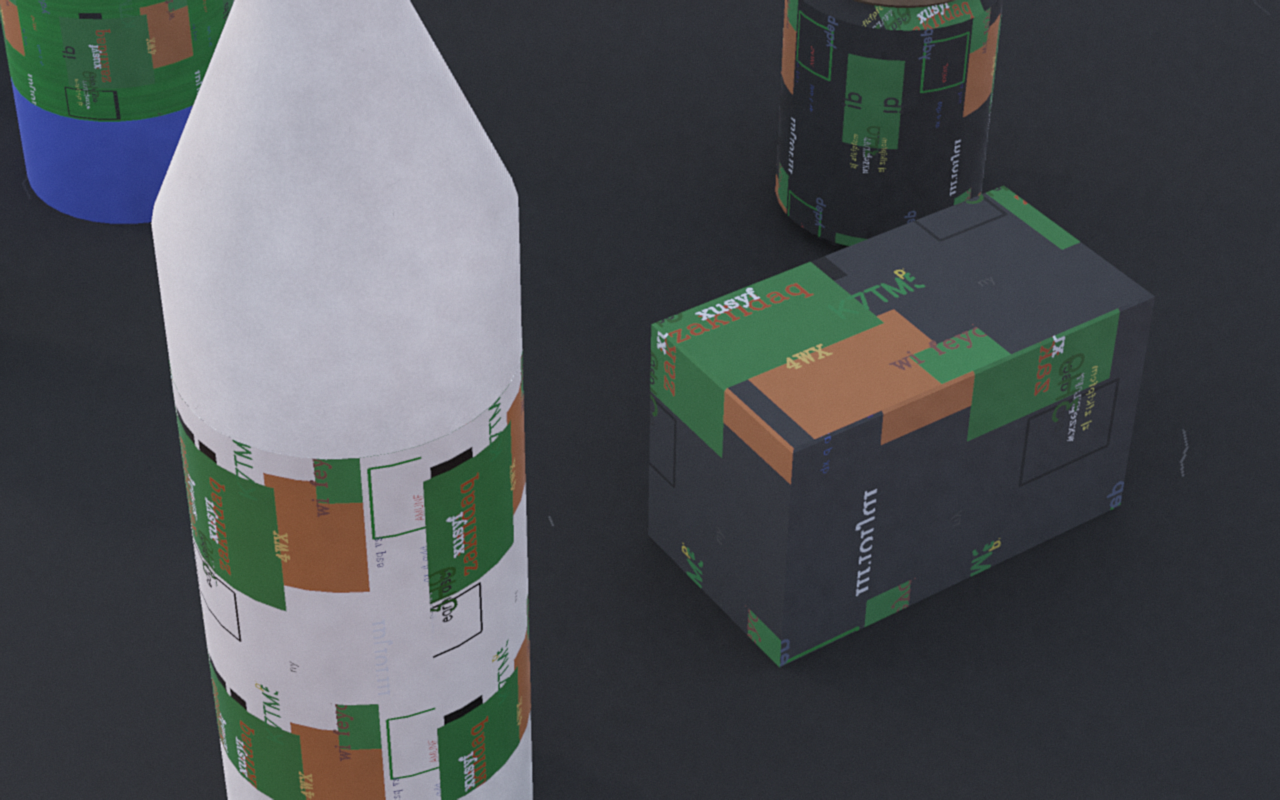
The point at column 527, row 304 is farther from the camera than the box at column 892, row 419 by 16 cm.
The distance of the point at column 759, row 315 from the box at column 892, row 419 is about 5 cm.
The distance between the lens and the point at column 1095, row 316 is 69 cm.
